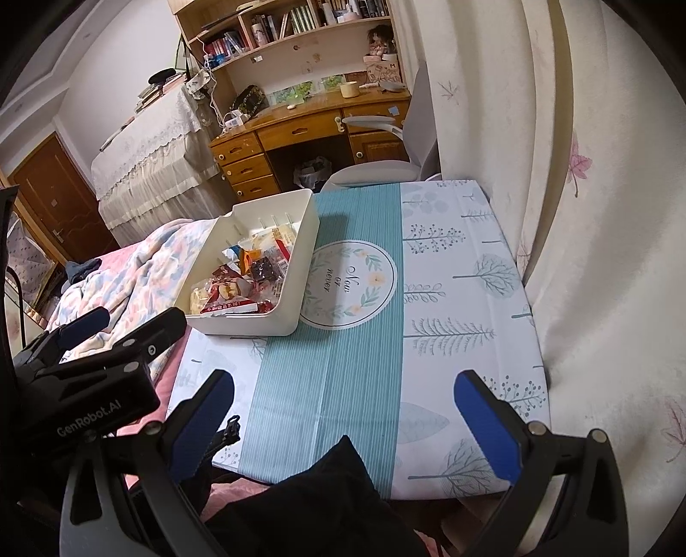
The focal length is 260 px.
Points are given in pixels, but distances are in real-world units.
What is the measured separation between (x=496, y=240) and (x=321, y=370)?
410 mm

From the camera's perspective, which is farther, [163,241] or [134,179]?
[134,179]

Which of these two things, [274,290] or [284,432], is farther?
[274,290]

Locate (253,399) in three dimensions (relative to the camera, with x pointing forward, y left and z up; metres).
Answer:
(0.383, 0.146, -0.168)

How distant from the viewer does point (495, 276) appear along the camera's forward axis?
41.0 centimetres

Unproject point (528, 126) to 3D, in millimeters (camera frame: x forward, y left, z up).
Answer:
(229, -242, 223)

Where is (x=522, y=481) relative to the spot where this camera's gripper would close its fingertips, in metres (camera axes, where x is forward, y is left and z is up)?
(-0.082, -0.049, -0.016)

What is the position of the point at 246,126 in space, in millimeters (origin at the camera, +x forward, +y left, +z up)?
(1227, 572, 986)

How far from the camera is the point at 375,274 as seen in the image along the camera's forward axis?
1.549 ft

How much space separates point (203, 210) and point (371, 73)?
1400mm

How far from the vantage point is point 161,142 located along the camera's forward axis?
3.934ft

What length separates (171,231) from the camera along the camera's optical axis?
1.029 meters

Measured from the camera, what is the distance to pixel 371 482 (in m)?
0.261

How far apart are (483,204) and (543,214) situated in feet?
0.867

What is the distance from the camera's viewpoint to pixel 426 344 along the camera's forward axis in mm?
374

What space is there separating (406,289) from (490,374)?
0.198m

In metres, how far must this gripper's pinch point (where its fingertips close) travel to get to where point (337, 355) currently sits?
0.275

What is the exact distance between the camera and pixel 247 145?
1257mm

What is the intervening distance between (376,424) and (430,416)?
74mm

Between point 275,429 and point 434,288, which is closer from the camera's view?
point 275,429

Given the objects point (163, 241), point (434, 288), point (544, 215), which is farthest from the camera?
point (163, 241)

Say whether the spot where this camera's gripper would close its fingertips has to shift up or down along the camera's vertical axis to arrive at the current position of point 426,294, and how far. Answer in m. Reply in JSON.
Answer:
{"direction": "up", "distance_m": 0.038}

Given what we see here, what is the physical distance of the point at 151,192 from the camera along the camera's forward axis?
1406mm

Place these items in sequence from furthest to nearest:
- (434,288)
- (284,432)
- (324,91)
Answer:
(324,91) → (434,288) → (284,432)

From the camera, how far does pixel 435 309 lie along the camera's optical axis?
405 mm

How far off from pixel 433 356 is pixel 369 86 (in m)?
1.539

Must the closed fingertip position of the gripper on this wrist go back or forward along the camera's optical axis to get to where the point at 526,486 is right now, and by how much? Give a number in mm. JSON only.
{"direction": "back", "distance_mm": 85}
